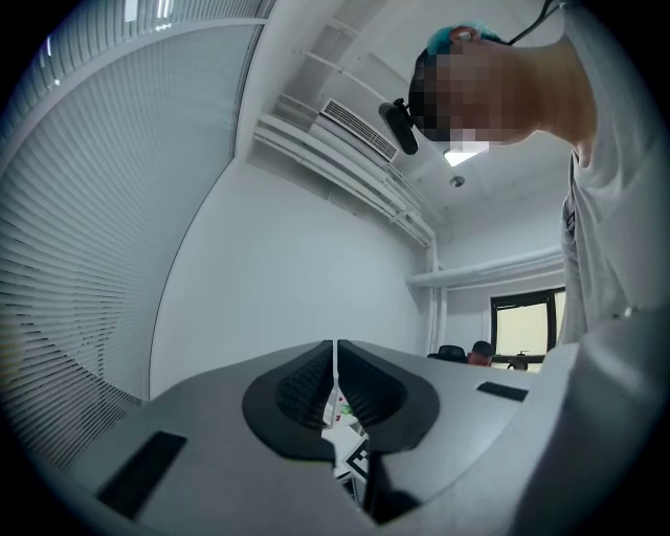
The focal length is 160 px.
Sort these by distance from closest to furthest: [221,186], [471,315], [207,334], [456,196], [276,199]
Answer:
[207,334]
[221,186]
[276,199]
[471,315]
[456,196]

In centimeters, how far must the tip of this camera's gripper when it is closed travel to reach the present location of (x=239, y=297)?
130.7

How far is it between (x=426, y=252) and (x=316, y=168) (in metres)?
2.106

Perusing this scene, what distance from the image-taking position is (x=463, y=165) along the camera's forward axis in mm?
1534

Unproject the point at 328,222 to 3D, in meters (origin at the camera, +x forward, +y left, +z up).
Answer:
(1.782, 0.082, 0.510)

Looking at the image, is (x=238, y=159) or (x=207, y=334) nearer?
(x=207, y=334)

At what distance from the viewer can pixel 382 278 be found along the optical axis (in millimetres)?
2070

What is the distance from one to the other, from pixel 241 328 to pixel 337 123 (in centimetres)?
192.0

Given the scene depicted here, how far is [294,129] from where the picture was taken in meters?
1.128

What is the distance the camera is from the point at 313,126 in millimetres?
1163

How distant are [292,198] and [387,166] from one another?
1219 millimetres

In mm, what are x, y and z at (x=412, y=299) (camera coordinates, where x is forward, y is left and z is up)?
(2372, -1253, -541)

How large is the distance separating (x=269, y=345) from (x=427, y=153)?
2.754 m

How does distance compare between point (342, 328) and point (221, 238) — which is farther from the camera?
point (342, 328)

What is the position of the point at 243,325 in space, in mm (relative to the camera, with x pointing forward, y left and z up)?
(1112, 730, -467)

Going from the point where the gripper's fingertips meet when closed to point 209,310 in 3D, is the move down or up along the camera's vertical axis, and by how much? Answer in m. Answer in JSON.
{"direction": "down", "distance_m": 0.281}

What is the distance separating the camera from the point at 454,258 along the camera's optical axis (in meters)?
2.036

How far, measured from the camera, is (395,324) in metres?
2.031

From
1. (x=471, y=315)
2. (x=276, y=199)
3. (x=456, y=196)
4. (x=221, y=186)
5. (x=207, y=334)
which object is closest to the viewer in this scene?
(x=207, y=334)

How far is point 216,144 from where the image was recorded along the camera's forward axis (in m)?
0.709

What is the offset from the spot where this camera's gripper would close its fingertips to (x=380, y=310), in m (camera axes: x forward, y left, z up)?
(1.821, -0.568, -0.507)

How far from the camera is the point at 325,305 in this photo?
1539 millimetres

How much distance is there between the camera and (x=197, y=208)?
34.74 inches

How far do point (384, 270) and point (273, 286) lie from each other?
1468 mm

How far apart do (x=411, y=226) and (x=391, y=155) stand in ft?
3.609

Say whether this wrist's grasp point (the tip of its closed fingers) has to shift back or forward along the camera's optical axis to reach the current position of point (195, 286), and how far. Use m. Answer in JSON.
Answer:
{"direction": "forward", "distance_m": 0.855}

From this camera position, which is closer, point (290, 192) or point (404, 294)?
point (290, 192)
